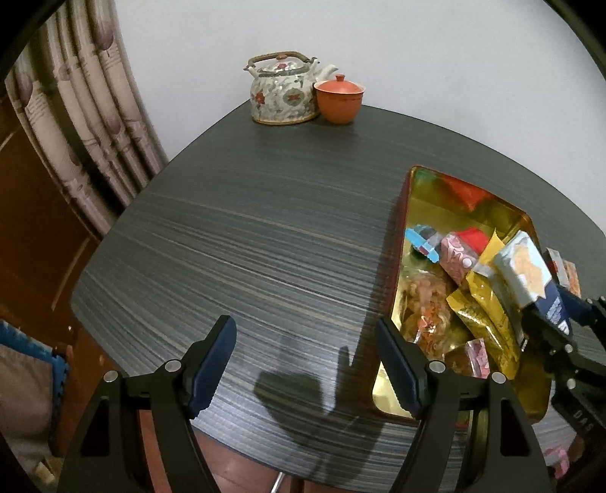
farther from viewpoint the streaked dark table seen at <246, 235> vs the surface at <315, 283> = streaked dark table seen at <246, 235>
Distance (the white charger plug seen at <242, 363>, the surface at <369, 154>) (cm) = not visible
